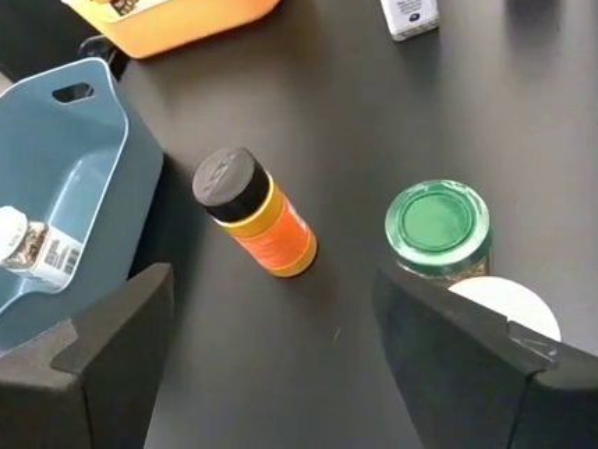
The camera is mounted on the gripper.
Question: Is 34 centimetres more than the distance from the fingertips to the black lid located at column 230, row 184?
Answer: yes

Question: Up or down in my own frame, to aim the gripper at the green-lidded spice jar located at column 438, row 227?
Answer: down

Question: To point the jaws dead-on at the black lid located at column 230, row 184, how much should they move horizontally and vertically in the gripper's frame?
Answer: 1.2 centimetres left; 2.8 centimetres down

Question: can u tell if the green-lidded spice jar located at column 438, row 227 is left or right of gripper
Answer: right

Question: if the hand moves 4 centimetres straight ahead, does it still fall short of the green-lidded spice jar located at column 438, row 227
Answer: yes

